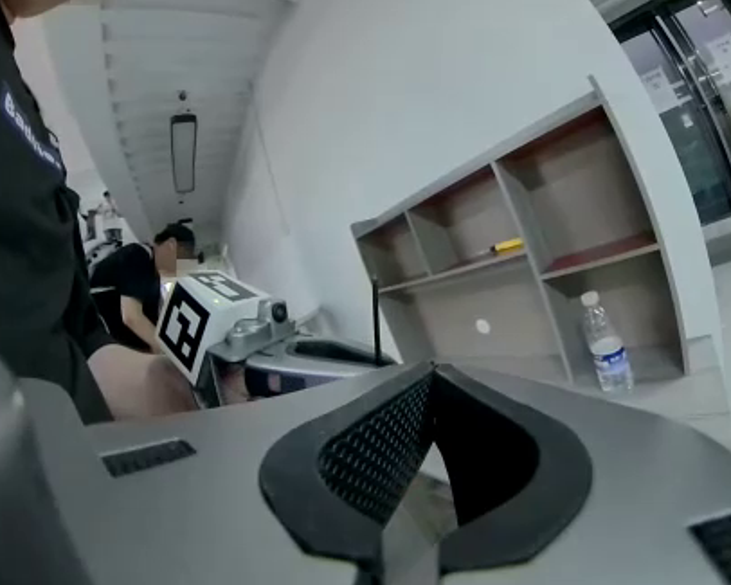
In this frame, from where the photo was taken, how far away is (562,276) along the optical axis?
0.509 m

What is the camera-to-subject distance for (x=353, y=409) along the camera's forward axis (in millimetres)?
83

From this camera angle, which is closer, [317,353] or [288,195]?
[317,353]

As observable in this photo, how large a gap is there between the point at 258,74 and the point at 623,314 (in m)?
2.375

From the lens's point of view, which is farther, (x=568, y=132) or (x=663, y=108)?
(x=663, y=108)

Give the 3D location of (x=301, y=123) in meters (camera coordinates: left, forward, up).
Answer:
(0.367, 1.251, 0.834)

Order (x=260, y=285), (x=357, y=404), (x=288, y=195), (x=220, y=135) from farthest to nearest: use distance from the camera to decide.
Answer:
(x=260, y=285) > (x=220, y=135) > (x=288, y=195) > (x=357, y=404)

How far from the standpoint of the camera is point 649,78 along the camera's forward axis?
1083 mm

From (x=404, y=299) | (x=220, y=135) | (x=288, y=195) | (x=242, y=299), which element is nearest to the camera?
(x=242, y=299)

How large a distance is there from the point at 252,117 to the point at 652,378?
253.7 cm

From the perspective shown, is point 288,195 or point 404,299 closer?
point 404,299

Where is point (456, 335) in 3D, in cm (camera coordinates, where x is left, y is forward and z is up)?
(-30.1, 91.1, -15.5)

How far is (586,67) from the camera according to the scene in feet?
0.998

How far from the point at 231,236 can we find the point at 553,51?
3.811 meters

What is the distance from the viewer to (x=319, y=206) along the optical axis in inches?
52.40

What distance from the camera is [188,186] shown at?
2338 millimetres

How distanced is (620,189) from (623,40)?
2.813 m

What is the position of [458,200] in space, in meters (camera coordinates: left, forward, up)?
(-0.251, 0.693, 0.250)

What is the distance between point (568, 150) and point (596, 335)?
382 millimetres

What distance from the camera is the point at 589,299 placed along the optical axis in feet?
1.238

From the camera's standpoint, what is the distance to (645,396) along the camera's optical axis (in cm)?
33.3

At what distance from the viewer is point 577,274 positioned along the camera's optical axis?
0.499 m

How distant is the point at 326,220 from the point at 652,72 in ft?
10.103
